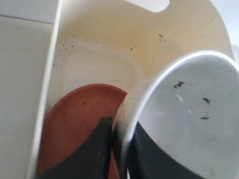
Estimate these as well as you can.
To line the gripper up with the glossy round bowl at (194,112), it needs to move 6.4 centimetres right.
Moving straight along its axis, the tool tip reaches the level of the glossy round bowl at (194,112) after 3.9 centimetres.
